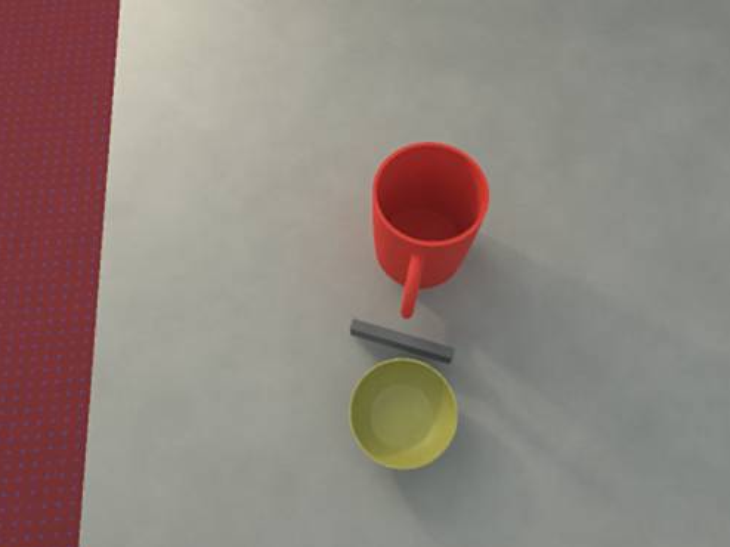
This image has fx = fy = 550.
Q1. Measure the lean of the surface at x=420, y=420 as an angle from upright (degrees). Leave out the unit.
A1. 90

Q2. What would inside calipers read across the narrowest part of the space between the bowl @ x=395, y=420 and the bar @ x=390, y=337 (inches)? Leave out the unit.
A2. 0.5

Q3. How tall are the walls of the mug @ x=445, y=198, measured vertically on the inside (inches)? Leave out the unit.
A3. 3.8

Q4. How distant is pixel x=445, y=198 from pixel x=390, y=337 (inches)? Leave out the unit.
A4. 5.1

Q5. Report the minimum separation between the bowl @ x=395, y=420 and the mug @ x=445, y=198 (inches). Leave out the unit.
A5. 1.2

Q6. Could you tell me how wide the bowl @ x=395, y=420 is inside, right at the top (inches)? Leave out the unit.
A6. 3.1

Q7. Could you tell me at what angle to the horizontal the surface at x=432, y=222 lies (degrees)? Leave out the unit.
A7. 0

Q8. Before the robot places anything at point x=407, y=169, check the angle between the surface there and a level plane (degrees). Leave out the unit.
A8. 89

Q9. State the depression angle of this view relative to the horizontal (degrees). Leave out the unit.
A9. 69

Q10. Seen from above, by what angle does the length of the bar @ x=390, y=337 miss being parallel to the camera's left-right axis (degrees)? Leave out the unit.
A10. 17

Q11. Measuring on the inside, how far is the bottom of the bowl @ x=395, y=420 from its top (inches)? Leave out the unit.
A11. 1.0

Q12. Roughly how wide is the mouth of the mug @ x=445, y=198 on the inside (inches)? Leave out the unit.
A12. 3.1

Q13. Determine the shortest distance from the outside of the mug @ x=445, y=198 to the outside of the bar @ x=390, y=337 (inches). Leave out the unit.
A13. 0.6

